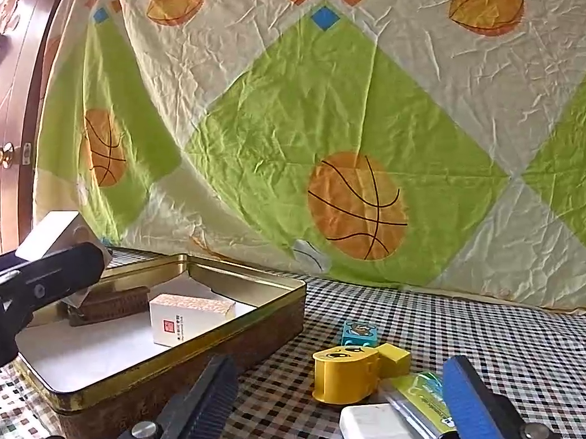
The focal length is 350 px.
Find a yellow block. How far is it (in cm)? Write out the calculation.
Pixel: (345, 369)
Endpoints: (314, 375), (378, 375)
Apparent size = 378 − 314 = 64 px
Actual size ≈ 4.6 cm
Distance = focal length × actual size / apparent size = 350 × 4.6 / 64 = 25.2 cm
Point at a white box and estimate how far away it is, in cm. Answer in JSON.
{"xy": [376, 436], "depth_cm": 18.6}
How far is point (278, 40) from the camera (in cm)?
47.4
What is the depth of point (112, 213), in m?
0.567
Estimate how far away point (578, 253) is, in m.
0.483
